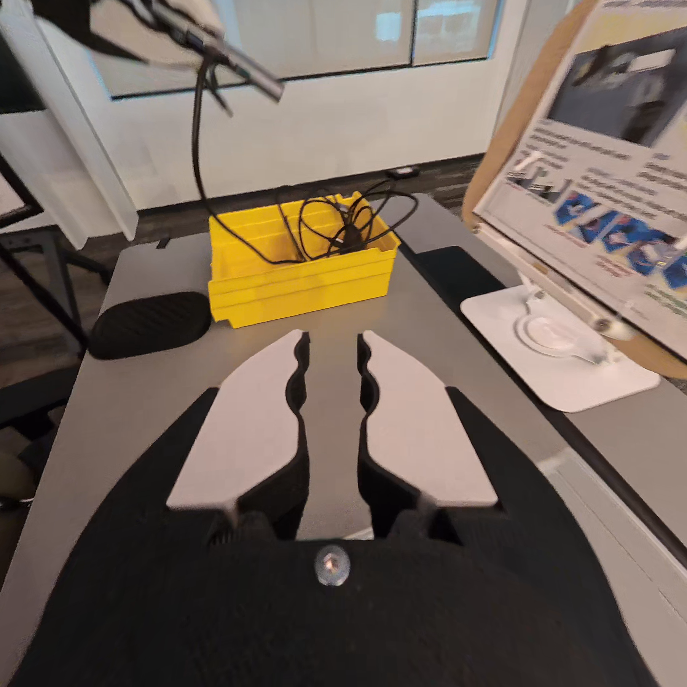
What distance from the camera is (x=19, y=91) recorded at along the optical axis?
0.965 m

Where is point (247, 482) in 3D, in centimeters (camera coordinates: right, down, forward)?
(-2.1, 3.1, 6.6)

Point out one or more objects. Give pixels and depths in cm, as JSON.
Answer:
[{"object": "grey table", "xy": [161, 389], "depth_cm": 41.6}, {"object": "white stand", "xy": [557, 341], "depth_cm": 43.6}, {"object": "poster board", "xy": [612, 176], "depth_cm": 28.8}]

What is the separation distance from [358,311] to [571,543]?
1.529ft

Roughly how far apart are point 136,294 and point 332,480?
1.671ft

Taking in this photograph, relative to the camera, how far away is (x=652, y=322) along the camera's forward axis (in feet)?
0.833

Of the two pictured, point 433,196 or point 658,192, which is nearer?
point 658,192

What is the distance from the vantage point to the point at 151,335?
1.540 ft

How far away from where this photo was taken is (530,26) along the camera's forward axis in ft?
8.197

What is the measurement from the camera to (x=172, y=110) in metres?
2.204

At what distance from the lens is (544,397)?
1.257 feet

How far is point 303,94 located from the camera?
239.4 cm

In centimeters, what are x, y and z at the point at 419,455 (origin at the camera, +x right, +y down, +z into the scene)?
(1.8, 2.7, 7.3)

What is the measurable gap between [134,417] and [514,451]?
44.8 cm

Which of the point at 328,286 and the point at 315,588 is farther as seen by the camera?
the point at 328,286

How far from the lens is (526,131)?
365 mm

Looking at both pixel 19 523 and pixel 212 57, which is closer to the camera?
pixel 212 57

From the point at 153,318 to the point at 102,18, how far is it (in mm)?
355
